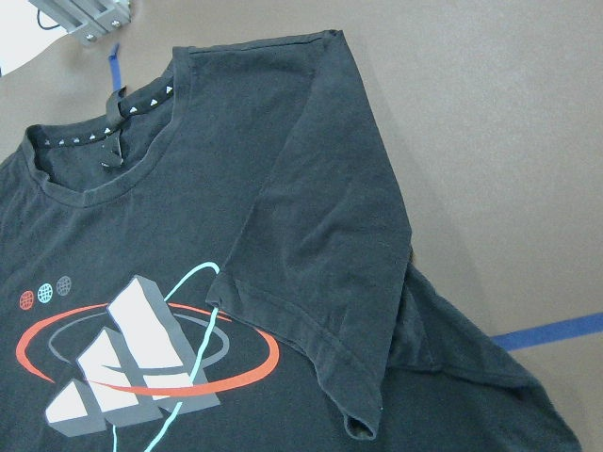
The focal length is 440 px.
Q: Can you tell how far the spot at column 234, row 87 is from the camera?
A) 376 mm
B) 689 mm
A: A
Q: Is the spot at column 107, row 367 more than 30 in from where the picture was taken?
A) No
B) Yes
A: A
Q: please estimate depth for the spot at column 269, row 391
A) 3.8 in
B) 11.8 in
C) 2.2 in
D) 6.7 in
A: B
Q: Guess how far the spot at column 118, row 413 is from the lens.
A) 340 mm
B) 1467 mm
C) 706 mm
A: A
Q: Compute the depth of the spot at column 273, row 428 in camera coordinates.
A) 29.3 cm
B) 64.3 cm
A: A
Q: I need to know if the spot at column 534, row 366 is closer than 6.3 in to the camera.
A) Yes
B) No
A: B
